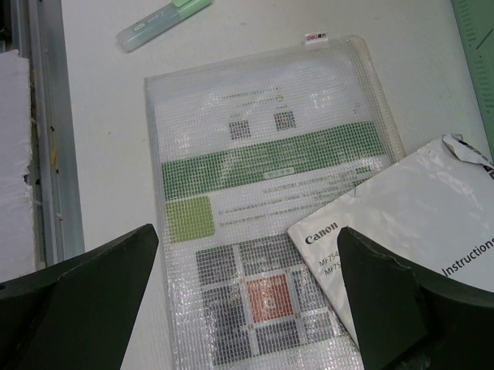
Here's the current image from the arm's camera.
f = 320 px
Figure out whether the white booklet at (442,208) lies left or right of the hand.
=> right
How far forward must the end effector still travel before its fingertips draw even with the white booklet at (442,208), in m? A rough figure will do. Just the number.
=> 0.08
